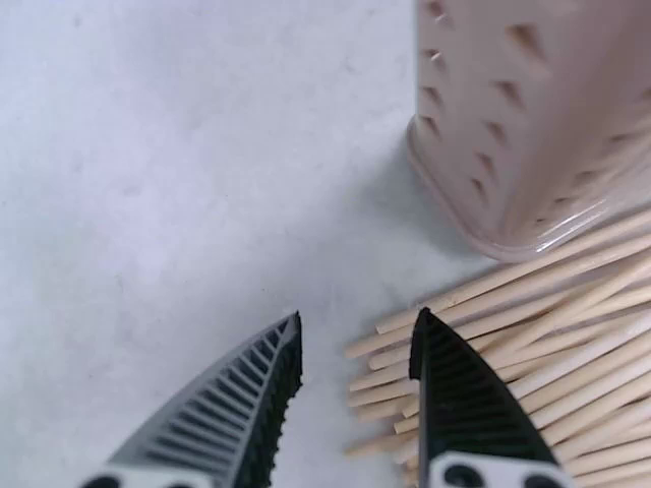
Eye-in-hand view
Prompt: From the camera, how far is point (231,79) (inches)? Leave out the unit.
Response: 7.5

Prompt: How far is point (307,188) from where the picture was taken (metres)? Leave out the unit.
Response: 0.182

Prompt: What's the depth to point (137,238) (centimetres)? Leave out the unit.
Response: 18.9

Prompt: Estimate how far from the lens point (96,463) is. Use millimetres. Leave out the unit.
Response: 184

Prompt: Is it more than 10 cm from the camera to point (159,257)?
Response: Yes.

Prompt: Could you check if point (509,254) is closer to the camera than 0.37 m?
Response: Yes.

